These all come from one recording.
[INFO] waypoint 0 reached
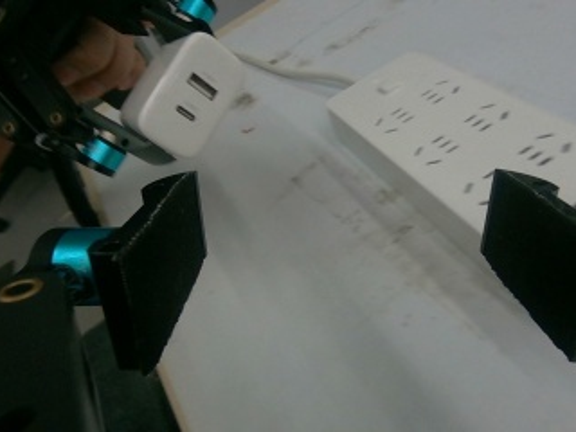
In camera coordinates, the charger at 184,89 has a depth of 0.164m.
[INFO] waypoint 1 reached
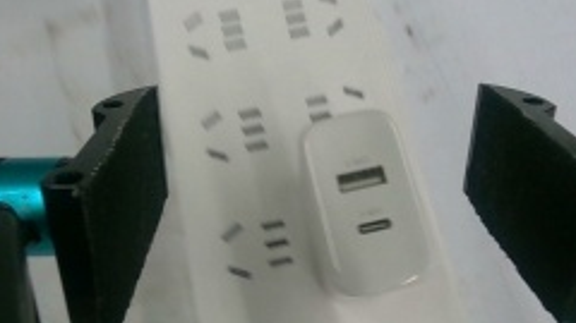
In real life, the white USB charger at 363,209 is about 0.063m long.
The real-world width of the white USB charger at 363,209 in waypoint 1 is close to 0.035m.
